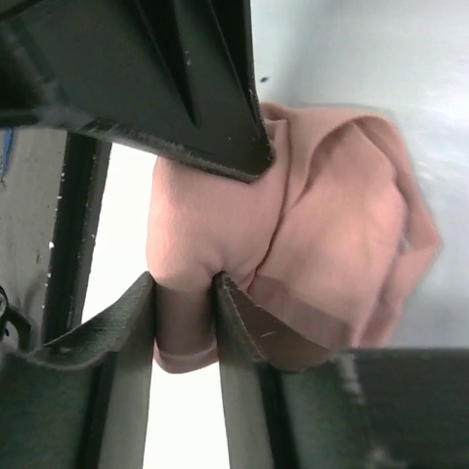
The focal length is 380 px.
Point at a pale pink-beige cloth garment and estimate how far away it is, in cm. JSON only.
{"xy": [330, 239], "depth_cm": 13.0}
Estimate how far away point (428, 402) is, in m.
0.031
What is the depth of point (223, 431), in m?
0.176
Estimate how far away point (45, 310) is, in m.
0.254
